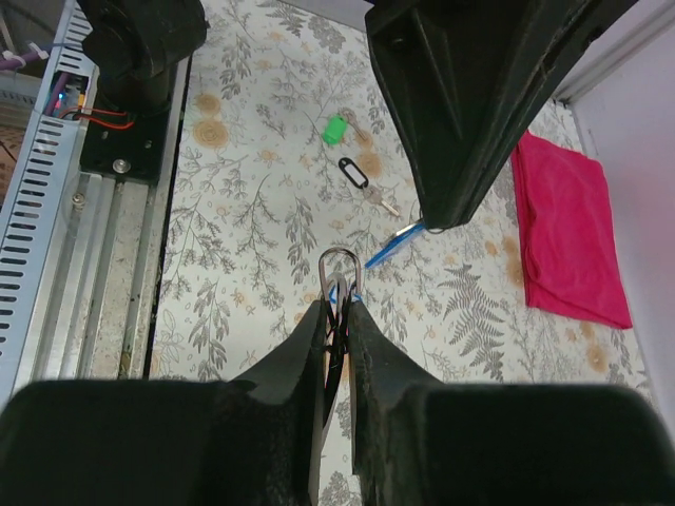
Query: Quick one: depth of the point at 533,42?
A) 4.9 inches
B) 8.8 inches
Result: A) 4.9 inches
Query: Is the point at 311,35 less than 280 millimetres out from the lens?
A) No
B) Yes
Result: A) No
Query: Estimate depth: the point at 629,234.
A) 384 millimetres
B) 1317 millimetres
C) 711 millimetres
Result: C) 711 millimetres
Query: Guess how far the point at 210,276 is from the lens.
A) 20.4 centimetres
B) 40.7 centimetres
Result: B) 40.7 centimetres
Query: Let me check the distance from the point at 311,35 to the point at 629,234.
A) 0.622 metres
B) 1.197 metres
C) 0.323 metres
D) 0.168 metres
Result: A) 0.622 metres
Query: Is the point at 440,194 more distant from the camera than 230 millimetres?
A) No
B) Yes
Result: A) No
